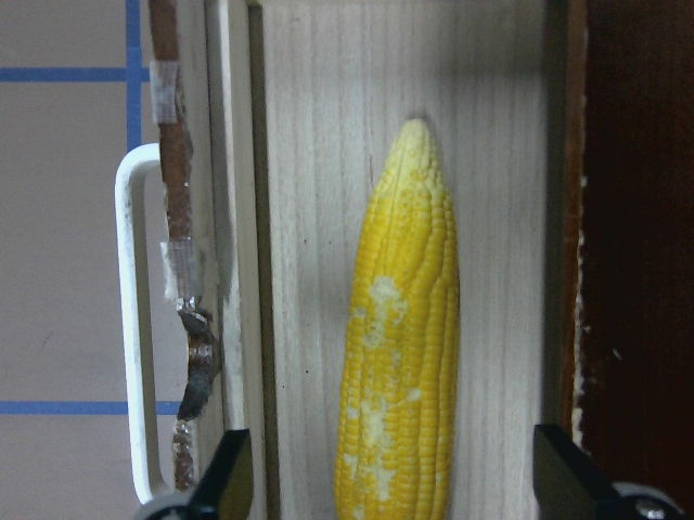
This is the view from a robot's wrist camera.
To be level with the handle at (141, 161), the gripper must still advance 6.3 cm.
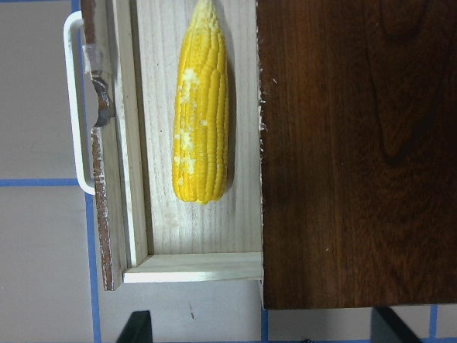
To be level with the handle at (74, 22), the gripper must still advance 18.3 cm.
